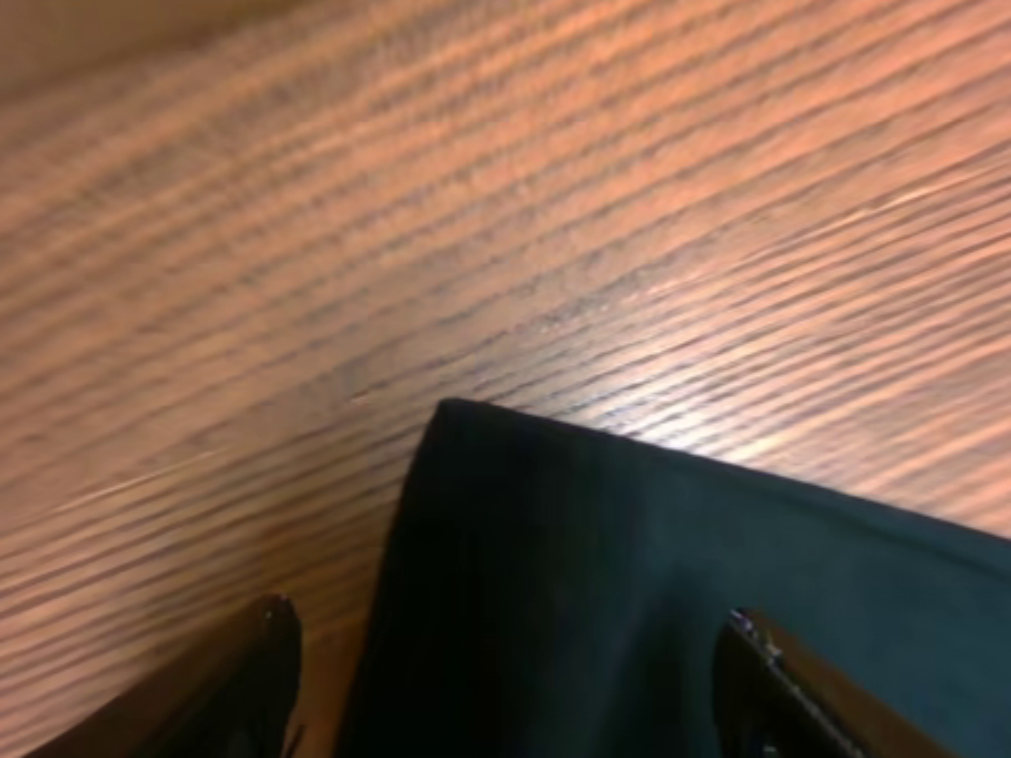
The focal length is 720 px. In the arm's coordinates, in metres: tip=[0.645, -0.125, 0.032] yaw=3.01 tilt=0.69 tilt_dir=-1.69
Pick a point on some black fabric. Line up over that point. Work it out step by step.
Black fabric: at (581, 546)
Going straight down, the gripper lands at: (508, 619)
Offset right in the image ≈ 0.013 m
Offset up in the image ≈ 0.012 m
Image right, in the arm's axes = (cos(yaw), sin(yaw)) = (cos(3.01), sin(3.01)) = (-0.991, 0.131)
Image up, in the arm's axes = (-sin(yaw), cos(yaw)) = (-0.131, -0.991)
Move = offset right × image right + offset up × image up = 0.013 × (-0.991, 0.131) + 0.012 × (-0.131, -0.991) = (-0.014, -0.010) m
Target = tip + move = (0.645, -0.125) + (-0.014, -0.010) = (0.631, -0.135) m
Length of the move = √((-0.014)² + (-0.010)²) = 0.017 m
Lined up already (within 0.02 m)? 0.017 < 0.02, so yes
